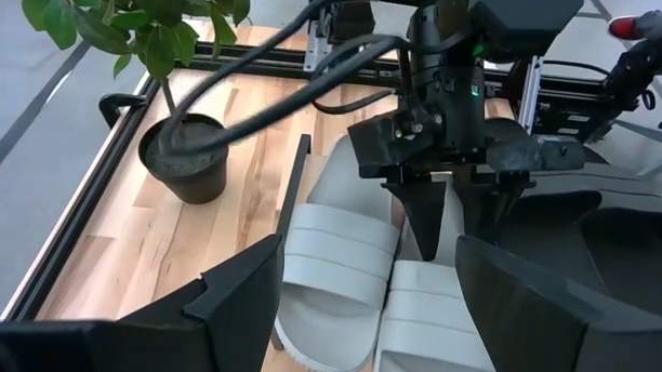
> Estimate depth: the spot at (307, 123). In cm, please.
67.6 cm
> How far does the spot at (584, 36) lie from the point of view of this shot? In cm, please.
241.2 cm
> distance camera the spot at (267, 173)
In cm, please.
60.2 cm
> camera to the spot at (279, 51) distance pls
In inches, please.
30.7 in
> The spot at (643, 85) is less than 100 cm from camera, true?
yes
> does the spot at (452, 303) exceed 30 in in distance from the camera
no
